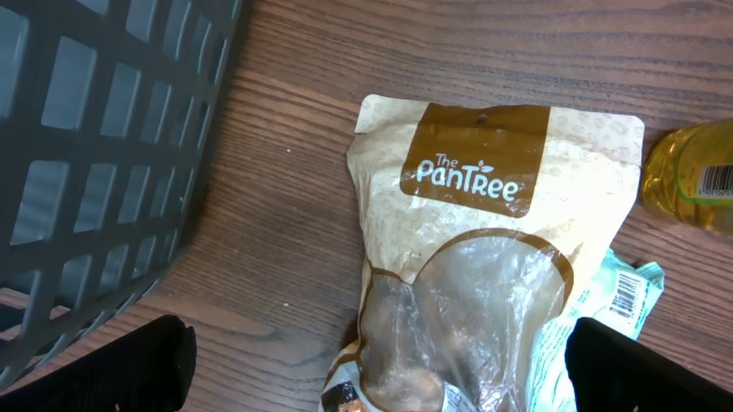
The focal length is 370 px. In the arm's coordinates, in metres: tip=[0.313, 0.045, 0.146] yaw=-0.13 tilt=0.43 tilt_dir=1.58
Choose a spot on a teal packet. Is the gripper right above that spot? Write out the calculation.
Teal packet: at (616, 301)
Where the gripper would land: (379, 261)
Error right in the picture ≈ 0.138 m
Error up in the picture ≈ -0.024 m
Picture right, in the arm's axes = (cos(yaw), sin(yaw)) = (cos(-0.13), sin(-0.13)) = (0.992, -0.130)
Picture up, in the arm's axes = (-sin(yaw), cos(yaw)) = (0.130, 0.992)
Move = error right × picture right + error up × picture up = 0.138 × (0.992, -0.130) + (-0.024) × (0.130, 0.992) = (0.134, -0.042) m
Target = tip + move = (0.313, 0.045) + (0.134, -0.042) = (0.447, 0.003) m
Distance to move = √(0.134² + (-0.042)²) = 0.140 m
Lined up (within 0.02 m)? 0.140 ≥ 0.02, so no
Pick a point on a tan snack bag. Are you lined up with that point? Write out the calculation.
Tan snack bag: at (497, 184)
Where the gripper would land: (379, 261)
Error right in the picture ≈ 0.062 m
Error up in the picture ≈ 0.043 m
Picture right, in the arm's axes = (cos(yaw), sin(yaw)) = (cos(-0.13), sin(-0.13)) = (0.992, -0.130)
Picture up, in the arm's axes = (-sin(yaw), cos(yaw)) = (0.130, 0.992)
Move = error right × picture right + error up × picture up = 0.062 × (0.992, -0.130) + 0.043 × (0.130, 0.992) = (0.067, 0.035) m
Target = tip + move = (0.313, 0.045) + (0.067, 0.035) = (0.380, 0.080) m
Distance to move = √(0.067² + 0.035²) = 0.076 m
Lined up (within 0.02 m)? 0.076 ≥ 0.02, so no
